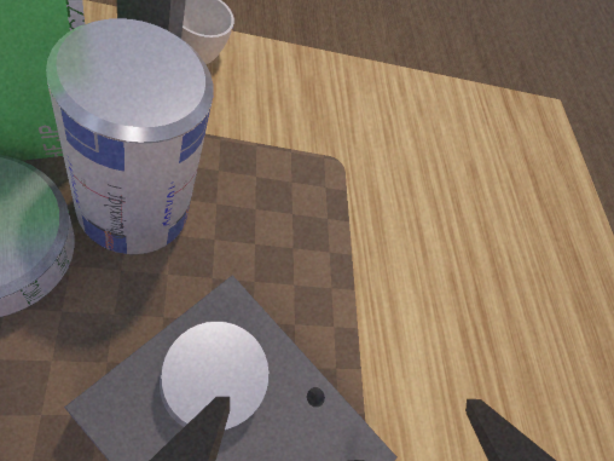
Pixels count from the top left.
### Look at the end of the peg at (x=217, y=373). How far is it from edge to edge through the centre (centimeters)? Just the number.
5.0

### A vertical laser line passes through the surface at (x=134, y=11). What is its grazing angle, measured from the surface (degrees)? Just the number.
0

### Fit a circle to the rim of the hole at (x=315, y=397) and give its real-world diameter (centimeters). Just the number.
1.0

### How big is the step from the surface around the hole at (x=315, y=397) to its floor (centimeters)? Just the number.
1.4

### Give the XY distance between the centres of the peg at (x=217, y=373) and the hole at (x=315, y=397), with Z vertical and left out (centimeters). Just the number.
5.6

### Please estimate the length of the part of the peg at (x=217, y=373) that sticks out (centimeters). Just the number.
1.9

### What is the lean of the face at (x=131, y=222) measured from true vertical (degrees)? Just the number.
0

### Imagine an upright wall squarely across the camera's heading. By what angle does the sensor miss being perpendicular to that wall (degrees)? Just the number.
33

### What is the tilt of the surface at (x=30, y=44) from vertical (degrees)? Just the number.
0

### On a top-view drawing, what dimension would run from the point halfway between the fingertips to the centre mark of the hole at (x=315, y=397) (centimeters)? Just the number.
2.6

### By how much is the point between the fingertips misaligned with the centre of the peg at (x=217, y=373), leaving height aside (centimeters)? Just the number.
4.0

